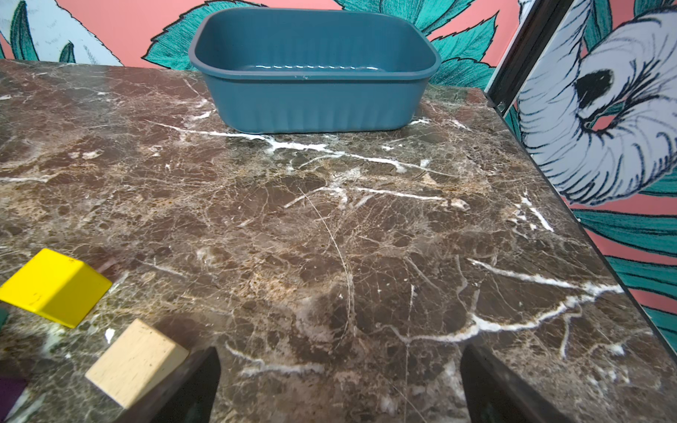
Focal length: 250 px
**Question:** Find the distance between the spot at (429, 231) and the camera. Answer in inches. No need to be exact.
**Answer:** The distance from the camera to the spot at (429, 231) comes out to 8 inches.

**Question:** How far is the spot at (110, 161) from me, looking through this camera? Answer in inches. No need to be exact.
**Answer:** The camera is separated from the spot at (110, 161) by 9 inches.

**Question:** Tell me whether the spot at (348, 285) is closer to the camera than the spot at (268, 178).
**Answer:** yes

